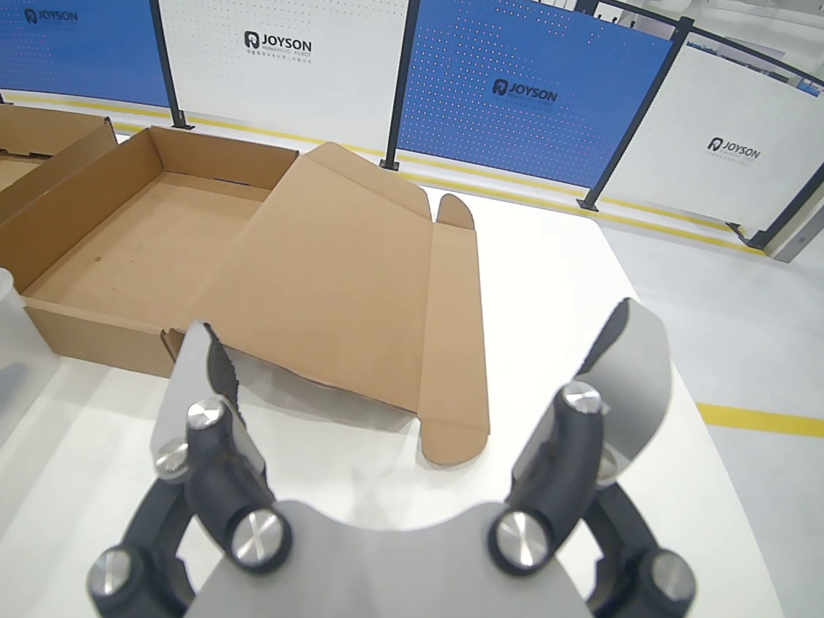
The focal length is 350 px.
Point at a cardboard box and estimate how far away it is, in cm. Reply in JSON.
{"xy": [321, 267], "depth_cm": 34.8}
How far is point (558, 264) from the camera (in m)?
0.497
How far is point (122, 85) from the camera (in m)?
2.219
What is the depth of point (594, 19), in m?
1.776
